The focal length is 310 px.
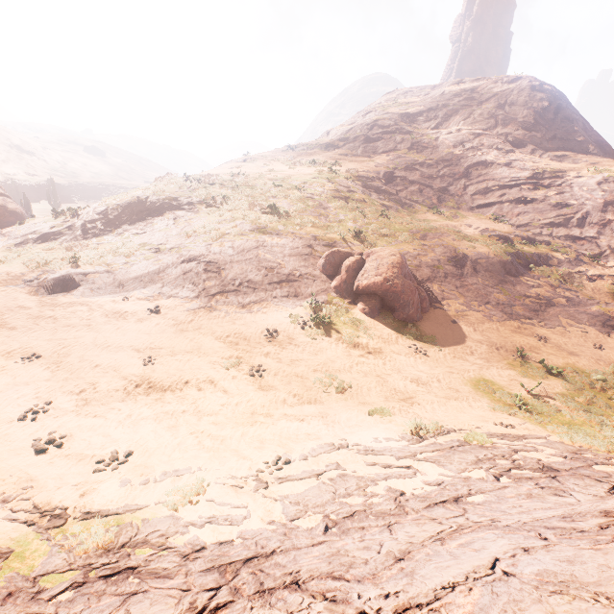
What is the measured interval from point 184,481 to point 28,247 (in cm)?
2009

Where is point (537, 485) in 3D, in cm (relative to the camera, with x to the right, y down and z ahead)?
(353, 273, 472)

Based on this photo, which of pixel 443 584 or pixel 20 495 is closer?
pixel 443 584

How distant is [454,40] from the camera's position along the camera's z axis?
3002 inches

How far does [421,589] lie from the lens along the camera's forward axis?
223cm

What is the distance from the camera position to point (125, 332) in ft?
39.9

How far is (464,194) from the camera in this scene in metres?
28.0

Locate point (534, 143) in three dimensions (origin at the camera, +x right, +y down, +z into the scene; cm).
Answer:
(2469, -1772, 3335)

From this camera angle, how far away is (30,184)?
58.0m

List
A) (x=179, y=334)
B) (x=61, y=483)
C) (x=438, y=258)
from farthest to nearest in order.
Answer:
(x=438, y=258) → (x=179, y=334) → (x=61, y=483)

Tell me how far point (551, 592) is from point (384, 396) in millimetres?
8146

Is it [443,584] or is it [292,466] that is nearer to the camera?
[443,584]

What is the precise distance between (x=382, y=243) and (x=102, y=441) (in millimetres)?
16856

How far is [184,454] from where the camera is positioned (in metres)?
6.56

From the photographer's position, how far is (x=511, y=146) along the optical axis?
3304 centimetres

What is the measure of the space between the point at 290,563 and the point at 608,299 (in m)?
22.6

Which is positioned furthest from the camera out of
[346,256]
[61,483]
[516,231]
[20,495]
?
[516,231]

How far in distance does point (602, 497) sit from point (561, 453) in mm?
2588

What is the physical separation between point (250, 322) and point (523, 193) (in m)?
26.8

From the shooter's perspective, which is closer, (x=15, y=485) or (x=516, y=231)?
(x=15, y=485)

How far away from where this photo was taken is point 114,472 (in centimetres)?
585

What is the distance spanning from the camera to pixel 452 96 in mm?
41294

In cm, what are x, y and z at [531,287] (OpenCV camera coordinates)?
(1295, -111, 1774)
